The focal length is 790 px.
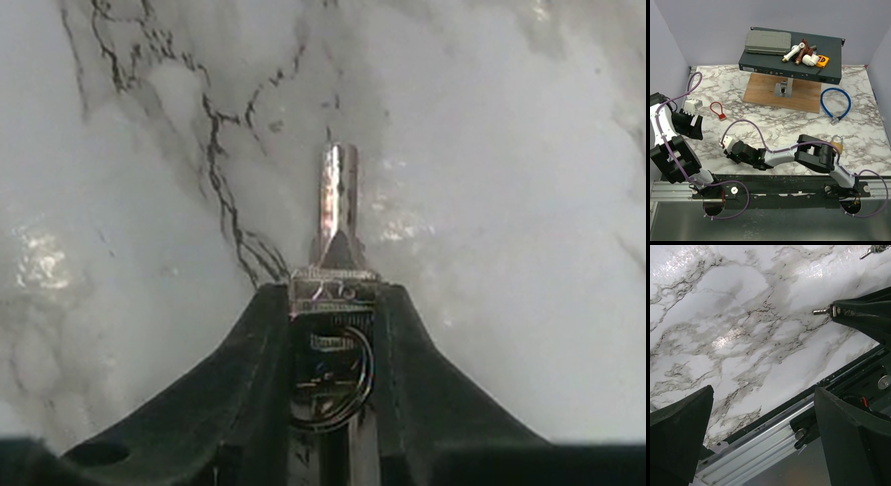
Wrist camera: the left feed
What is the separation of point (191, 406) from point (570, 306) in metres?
0.090

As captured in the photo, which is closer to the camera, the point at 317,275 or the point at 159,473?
the point at 159,473

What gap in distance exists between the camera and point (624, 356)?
15.3cm

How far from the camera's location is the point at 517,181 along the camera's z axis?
0.159 m

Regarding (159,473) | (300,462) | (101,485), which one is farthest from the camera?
(300,462)

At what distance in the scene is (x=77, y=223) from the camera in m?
0.160

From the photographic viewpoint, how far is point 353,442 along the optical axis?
146 mm

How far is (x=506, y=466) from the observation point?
0.033 meters

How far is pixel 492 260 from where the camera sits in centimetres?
15.6

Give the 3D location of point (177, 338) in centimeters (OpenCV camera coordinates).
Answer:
(-2.8, 1.8, 15.6)

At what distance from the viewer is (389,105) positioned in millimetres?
162

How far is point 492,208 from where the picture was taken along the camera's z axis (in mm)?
158

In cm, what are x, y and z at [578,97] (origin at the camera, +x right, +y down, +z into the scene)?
(5.4, -3.1, 16.2)

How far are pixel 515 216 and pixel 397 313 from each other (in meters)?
0.044

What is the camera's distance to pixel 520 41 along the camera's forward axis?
16.4cm

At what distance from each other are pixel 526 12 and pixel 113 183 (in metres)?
0.094

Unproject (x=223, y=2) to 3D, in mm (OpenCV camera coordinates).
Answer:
(-21, -51, 167)

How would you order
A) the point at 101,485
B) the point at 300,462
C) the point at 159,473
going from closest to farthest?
the point at 101,485
the point at 159,473
the point at 300,462

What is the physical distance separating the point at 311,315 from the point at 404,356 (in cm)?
3.8

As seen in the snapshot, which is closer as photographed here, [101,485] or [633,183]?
[101,485]

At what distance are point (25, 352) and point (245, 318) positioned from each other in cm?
5.3

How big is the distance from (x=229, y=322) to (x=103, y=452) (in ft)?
0.259
